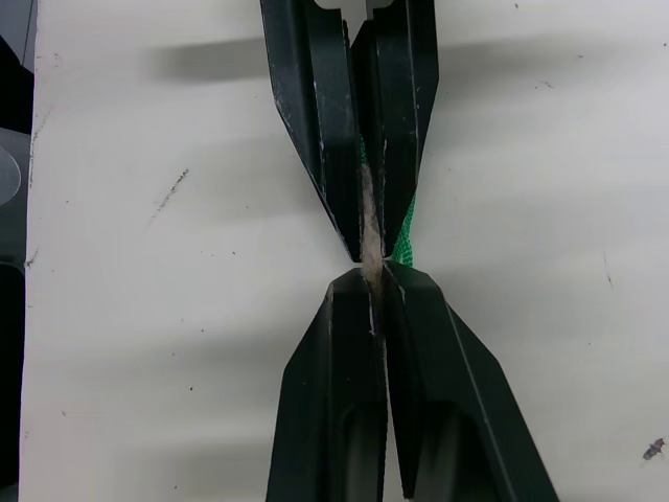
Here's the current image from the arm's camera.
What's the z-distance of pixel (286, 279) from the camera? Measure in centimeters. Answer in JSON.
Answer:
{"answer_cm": 11.1}
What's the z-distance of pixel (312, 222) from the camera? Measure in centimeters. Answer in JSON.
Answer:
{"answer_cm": 11.5}
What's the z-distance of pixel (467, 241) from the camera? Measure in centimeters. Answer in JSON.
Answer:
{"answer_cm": 11.2}
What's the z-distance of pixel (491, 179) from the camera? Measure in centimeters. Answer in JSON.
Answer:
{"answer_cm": 11.7}
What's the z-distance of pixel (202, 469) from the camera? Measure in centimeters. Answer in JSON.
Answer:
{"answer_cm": 10.1}
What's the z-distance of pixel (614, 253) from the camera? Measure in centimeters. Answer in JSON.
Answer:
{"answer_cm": 11.3}
